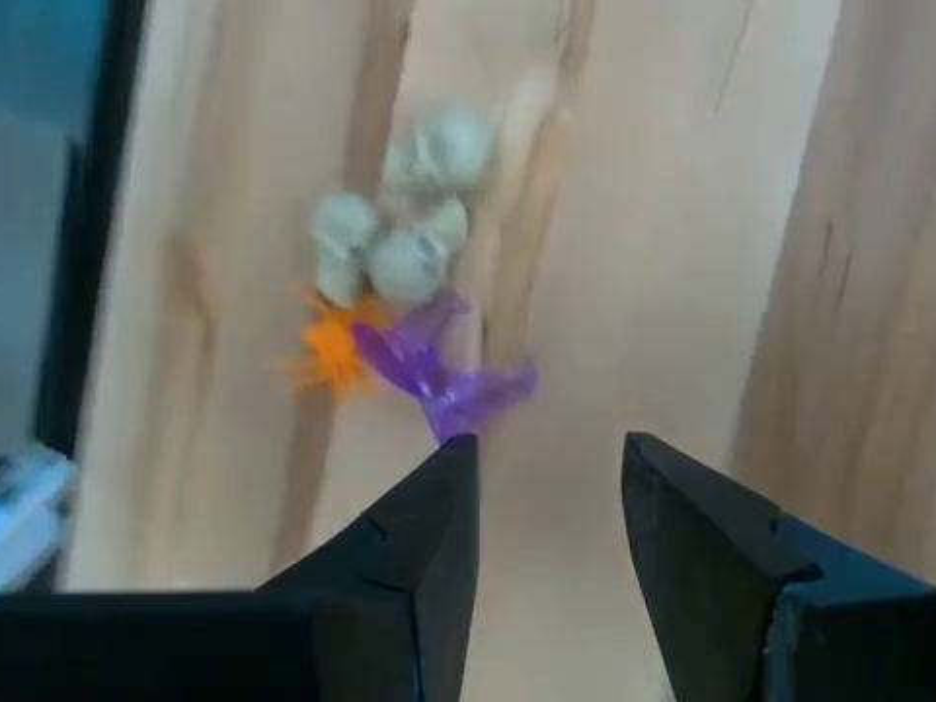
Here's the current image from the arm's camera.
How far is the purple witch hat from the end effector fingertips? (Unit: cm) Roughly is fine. The purple witch hat is 3cm away.
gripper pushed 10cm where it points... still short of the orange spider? No
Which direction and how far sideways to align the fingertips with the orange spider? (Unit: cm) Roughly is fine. Maybe 5cm left.
